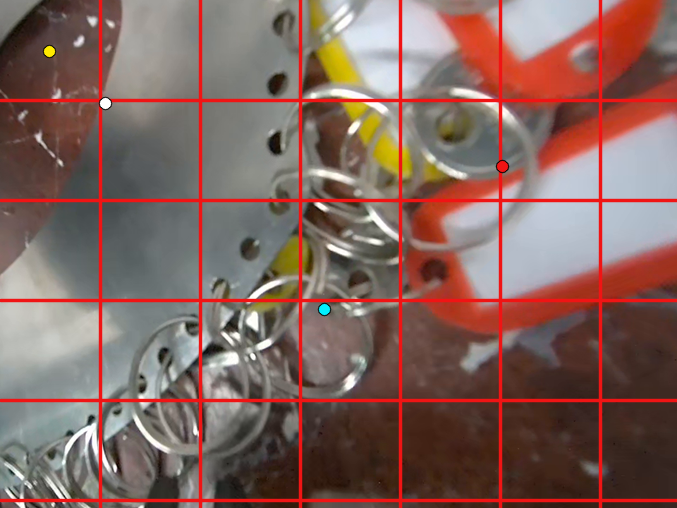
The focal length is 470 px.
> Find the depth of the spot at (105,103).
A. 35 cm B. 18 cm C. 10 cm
C
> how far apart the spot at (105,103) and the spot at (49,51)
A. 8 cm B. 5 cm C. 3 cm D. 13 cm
C
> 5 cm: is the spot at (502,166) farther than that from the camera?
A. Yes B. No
A
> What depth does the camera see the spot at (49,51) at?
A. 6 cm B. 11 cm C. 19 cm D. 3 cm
B
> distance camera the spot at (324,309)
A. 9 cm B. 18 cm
A
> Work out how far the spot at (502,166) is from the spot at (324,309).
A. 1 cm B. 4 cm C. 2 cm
B
